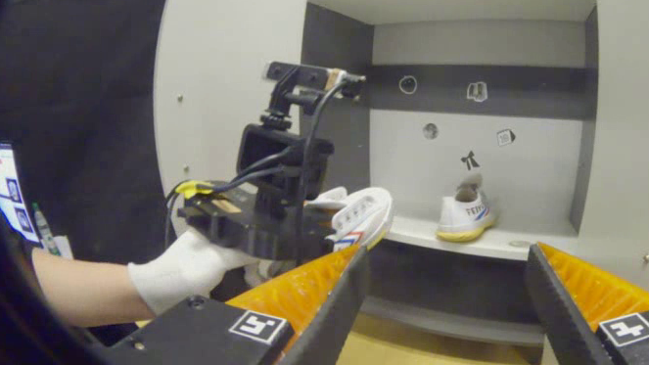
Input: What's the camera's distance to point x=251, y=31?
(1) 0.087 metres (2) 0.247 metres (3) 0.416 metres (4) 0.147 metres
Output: (3)
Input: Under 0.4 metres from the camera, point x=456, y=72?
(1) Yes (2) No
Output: (2)
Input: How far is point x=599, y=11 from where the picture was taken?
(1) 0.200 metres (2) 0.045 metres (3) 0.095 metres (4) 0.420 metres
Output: (1)
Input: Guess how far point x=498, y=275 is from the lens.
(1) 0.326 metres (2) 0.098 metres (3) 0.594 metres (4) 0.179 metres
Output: (3)
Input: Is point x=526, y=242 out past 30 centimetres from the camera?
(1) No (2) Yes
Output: (2)
